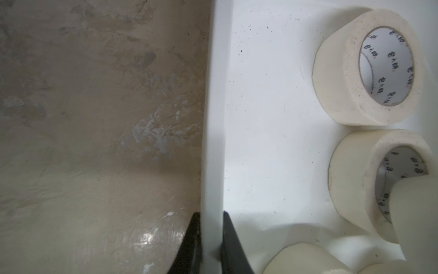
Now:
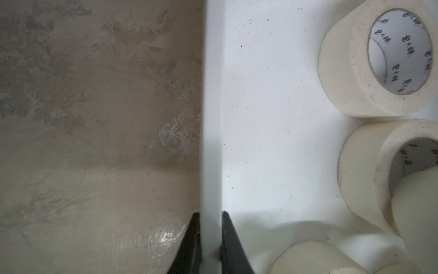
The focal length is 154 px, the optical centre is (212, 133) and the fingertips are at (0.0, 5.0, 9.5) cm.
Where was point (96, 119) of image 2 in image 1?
[60, 111]
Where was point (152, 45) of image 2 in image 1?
[129, 35]
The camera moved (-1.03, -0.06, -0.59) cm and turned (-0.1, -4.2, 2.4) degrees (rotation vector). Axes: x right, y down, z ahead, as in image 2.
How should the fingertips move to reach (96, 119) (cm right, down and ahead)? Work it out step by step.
In image 1: (60, 111)
Lens distortion: small
Without the rotation = (60, 111) rotated by (0.1, 4.2, -2.4) degrees = (80, 118)
Shift in x = 80 − 96 = -16 px
Pixels from centre = 80 − 212 = -132 px
Depth = (focal length × move right − pixels from centre × move ahead) / shift = (154 × (-1.03) − (-132) × (-0.59)) / (-16) = (-158.62 − 77.88) / (-16) = -236.5 / (-16) = 14.8 cm
Right of the camera ≈ -11.2 cm
Down from the camera ≈ -1.2 cm
Offset = (right, down, depth) − fingertips = (-11.2, -1.2, 14.8) − (0.0, 5.0, 9.5) = (-11.2, -6.2, 5.3) cm
If I closed now, would that point be between the fingertips? no
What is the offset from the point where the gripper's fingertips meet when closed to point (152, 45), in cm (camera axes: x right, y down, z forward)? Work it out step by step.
In image 1: (129, 35)
Lens distortion: small
Without the rotation = (129, 35) rotated by (0.1, 4.2, -2.4) degrees = (139, 41)
Shift in x = 139 − 152 = -13 px
Pixels from centre = 139 − 212 = -73 px
Depth = (focal length × move right − pixels from centre × move ahead) / shift = (154 × (-1.03) − (-73) × (-0.59)) / (-13) = (-158.62 − 43.07) / (-13) = -201.69 / (-13) = 15.5 cm
Right of the camera ≈ -6.1 cm
Down from the camera ≈ -8.3 cm
Offset = (right, down, depth) − fingertips = (-6.1, -8.3, 15.5) − (0.0, 5.0, 9.5) = (-6.1, -13.3, 6.0) cm
If I closed now, would that point be between the fingertips? no
